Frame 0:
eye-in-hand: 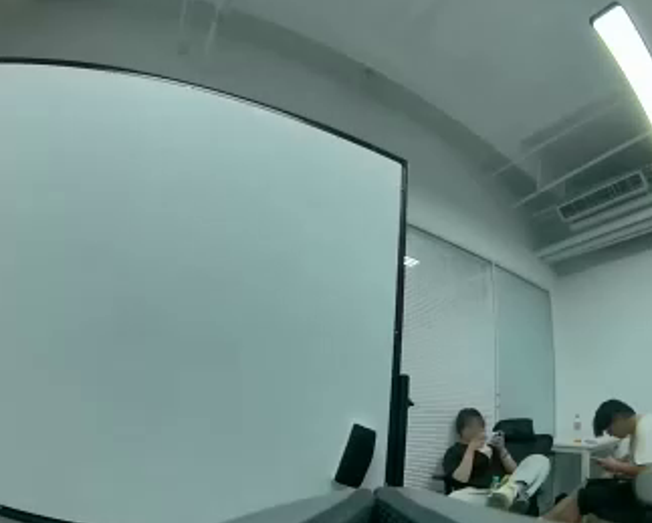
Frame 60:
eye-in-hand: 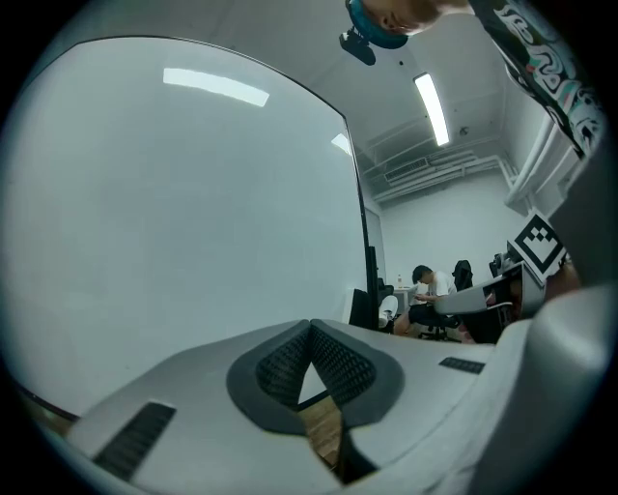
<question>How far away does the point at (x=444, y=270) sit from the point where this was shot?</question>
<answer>7.6 ft</answer>
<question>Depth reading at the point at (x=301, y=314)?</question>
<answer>0.7 ft</answer>
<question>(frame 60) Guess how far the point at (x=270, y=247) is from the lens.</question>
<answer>0.7 ft</answer>
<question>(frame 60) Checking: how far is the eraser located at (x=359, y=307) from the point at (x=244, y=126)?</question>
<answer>1.4 ft</answer>
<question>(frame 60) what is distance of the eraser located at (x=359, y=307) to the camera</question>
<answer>0.9 ft</answer>
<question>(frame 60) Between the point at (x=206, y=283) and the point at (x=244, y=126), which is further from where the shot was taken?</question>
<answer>the point at (x=244, y=126)</answer>
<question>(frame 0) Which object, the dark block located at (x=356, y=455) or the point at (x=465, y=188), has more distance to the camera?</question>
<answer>the point at (x=465, y=188)</answer>
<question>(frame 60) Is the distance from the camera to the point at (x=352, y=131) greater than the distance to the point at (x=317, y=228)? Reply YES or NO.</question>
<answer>YES</answer>
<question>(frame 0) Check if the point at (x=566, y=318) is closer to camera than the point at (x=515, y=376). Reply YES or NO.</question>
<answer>NO</answer>
